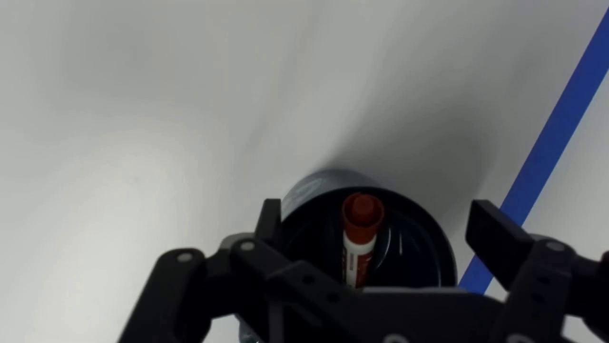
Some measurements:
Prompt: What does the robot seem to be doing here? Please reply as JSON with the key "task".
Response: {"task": "moving a marker into or out of a dark cup"}

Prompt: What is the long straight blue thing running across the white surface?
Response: It looks like a strip of tape or a painted line.

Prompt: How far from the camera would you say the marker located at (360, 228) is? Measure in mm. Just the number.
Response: 161

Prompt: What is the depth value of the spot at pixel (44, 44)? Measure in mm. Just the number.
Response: 237

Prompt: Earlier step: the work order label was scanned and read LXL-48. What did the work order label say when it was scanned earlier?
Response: The work order label read LXL-48.

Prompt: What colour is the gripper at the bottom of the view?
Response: The gripper is black.

